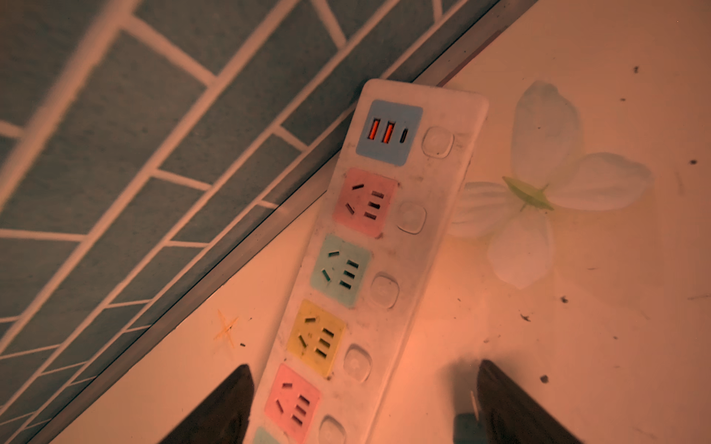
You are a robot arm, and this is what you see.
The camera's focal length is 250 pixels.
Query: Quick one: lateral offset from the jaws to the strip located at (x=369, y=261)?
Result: 7 mm right
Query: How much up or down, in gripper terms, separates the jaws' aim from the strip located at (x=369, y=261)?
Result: 4 mm up
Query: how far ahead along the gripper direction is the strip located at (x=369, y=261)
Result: roughly 66 mm
